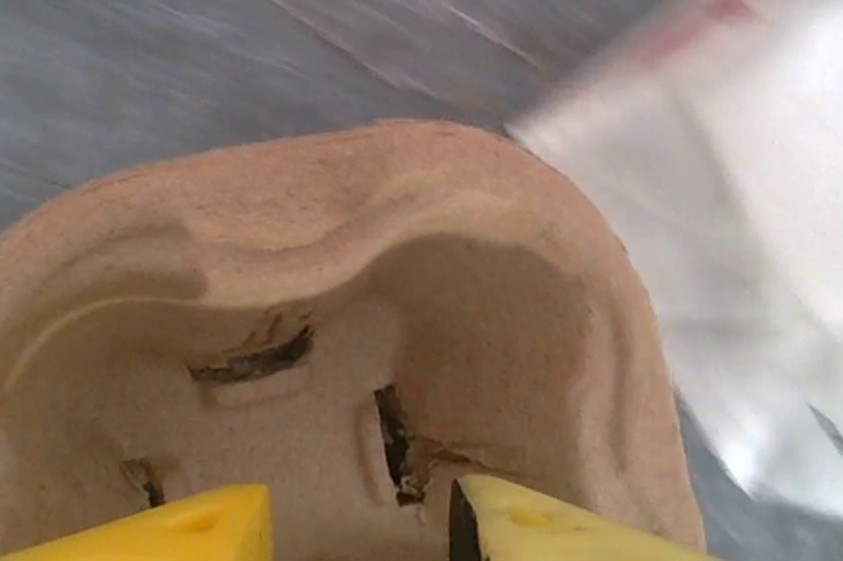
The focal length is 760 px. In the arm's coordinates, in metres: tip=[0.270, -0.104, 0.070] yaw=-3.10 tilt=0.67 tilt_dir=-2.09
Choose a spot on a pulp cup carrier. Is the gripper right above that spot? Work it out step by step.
Pulp cup carrier: pixel (313, 260)
Spot straight below the gripper: (262, 465)
Gap right in the image ≈ -0.004 m
Gap up in the image ≈ 0.032 m
Image right, in the arm's axes = (cos(yaw), sin(yaw)) = (cos(-3.10), sin(-3.10)) = (-0.999, -0.042)
Image up, in the arm's axes = (-sin(yaw), cos(yaw)) = (0.042, -0.999)
Move = gap right · image right + gap up · image up = -0.004 · (-0.999, -0.042) + 0.032 · (0.042, -0.999) = (0.005, -0.032) m
Goal = tip + move = (0.270, -0.104) + (0.005, -0.032) = (0.275, -0.136) m
Length of the move = √(0.005² + (-0.032)²) = 0.032 m
Lined up (within 0.02 m)? 0.032 ≥ 0.02, so no
